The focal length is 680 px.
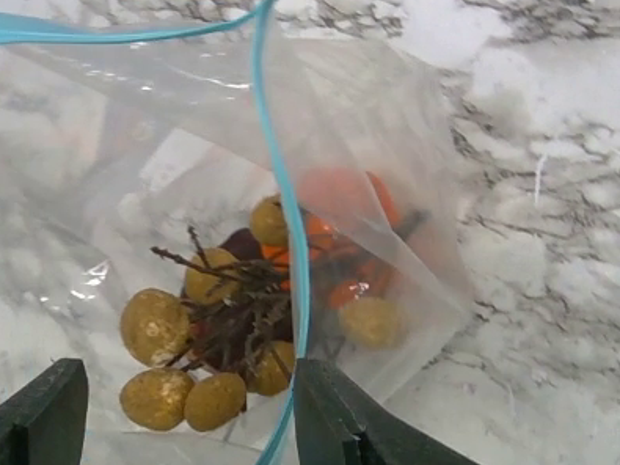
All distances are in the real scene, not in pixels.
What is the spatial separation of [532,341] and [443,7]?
0.18 metres

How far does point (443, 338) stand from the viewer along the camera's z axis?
34.5 centimetres

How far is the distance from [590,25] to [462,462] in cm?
31.1

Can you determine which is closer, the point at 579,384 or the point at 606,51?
the point at 579,384

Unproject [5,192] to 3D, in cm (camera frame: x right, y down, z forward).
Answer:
(-24.9, -3.3, 53.3)

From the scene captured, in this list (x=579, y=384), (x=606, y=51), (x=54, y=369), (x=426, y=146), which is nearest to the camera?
(x=54, y=369)

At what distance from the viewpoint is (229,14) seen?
455 mm

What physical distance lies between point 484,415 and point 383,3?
232mm

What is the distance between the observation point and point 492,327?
345 mm

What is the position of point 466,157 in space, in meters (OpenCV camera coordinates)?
(0.079, -0.037, 0.367)

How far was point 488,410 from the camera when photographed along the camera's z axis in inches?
13.32

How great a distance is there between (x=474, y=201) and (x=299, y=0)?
0.17 metres

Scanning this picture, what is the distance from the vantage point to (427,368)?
13.96 inches

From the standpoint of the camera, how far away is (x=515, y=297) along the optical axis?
343 mm

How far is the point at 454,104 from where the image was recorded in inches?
14.76

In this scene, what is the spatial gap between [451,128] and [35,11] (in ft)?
1.22

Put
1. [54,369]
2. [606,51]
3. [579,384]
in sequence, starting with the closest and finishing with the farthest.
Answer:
[54,369], [579,384], [606,51]

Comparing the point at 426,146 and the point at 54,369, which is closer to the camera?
the point at 54,369

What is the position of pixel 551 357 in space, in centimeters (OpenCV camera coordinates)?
(11.2, 5.9, 33.1)

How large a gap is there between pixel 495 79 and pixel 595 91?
48 mm

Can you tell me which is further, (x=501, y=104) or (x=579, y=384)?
(x=501, y=104)

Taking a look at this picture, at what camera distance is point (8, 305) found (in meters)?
0.51

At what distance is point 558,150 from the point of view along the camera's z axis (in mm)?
347
